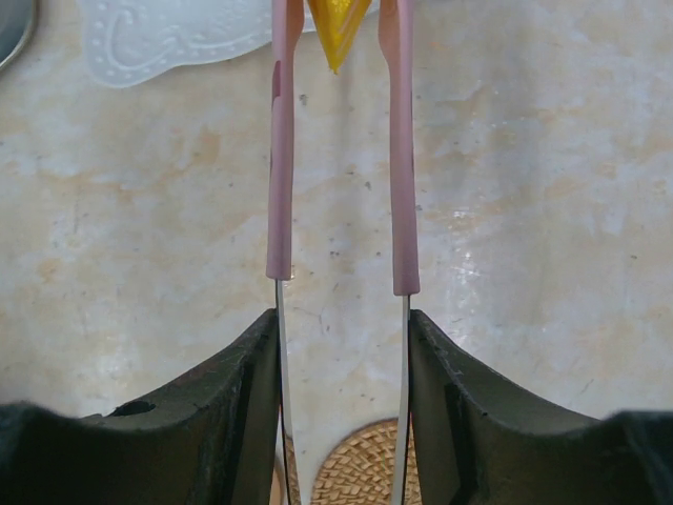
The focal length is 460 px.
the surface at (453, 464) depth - 3 inches
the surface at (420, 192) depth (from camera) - 10 inches
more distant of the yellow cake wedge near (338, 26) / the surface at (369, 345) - The surface at (369, 345)
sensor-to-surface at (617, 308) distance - 10 inches
